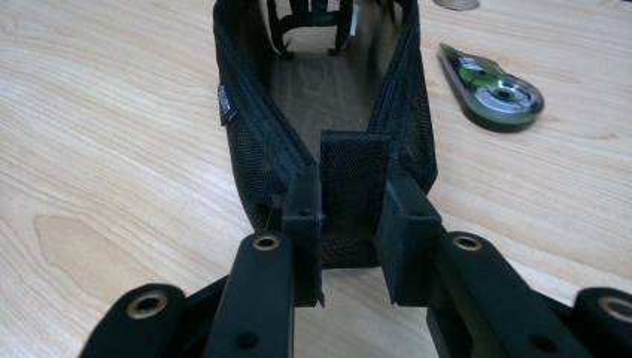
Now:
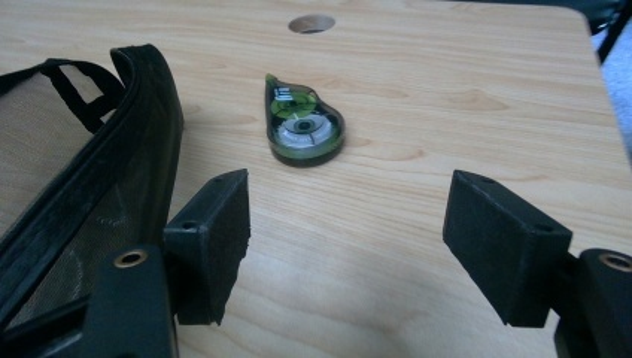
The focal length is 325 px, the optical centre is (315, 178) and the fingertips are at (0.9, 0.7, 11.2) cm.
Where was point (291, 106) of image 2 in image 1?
[480, 75]
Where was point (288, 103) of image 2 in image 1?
[477, 72]
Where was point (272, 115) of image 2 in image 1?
[463, 81]
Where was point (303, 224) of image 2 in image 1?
[518, 180]
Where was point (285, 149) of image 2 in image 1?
[489, 113]
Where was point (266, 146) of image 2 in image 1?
[455, 109]
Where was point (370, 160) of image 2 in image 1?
[563, 135]
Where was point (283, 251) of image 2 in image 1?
[509, 200]
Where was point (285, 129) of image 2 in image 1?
[490, 94]
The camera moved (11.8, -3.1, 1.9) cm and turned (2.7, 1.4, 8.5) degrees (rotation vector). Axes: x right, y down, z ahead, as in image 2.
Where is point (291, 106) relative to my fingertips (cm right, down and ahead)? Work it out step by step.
Match in image 1: (480, 75)
Lens distortion: small
With the camera's turn undone = (480, 75) rotated by (-2.7, -1.4, -8.5) degrees = (452, 71)
Parallax in x = 452 − 291 = 161 px
Pixels from centre = 452 − 315 = 137 px
Depth = (focal length × move right − pixels from centre × move ahead) / parallax = (325 × 11.8 − 137 × 1.9) / 161 = (3835 − 260.3) / 161 = 3574.7 / 161 = 22.2 cm
Right of the camera = (x − centre x) × depth / focal length = (291 − 315) × 22.2 / 325 = -1.6 cm
Down from the camera = (y − centre y) × depth / focal length = (106 − 178) × 22.2 / 325 = -4.9 cm
Offset = (right, down, depth) − fingertips = (-1.6, -4.9, 22.2) − (0.9, 0.7, 11.2) = (-2.5, -5.6, 11.0) cm
Would closing now pinch that exact spot? no
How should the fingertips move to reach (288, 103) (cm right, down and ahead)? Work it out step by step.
Match in image 1: (477, 72)
Lens distortion: small
With the camera's turn undone = (477, 72) rotated by (-2.7, -1.4, -8.5) degrees = (449, 68)
Parallax in x = 449 − 288 = 161 px
Pixels from centre = 449 − 315 = 134 px
Depth = (focal length × move right − pixels from centre × move ahead) / parallax = (325 × 11.8 − 134 × 1.9) / 161 = (3835 − 254.6) / 161 = 3580.4 / 161 = 22.2 cm
Right of the camera = (x − centre x) × depth / focal length = (288 − 315) × 22.2 / 325 = -1.8 cm
Down from the camera = (y − centre y) × depth / focal length = (103 − 178) × 22.2 / 325 = -5.1 cm
Offset = (right, down, depth) − fingertips = (-1.8, -5.1, 22.2) − (0.9, 0.7, 11.2) = (-2.7, -5.8, 11.0) cm
Would closing now pinch that exact spot? no
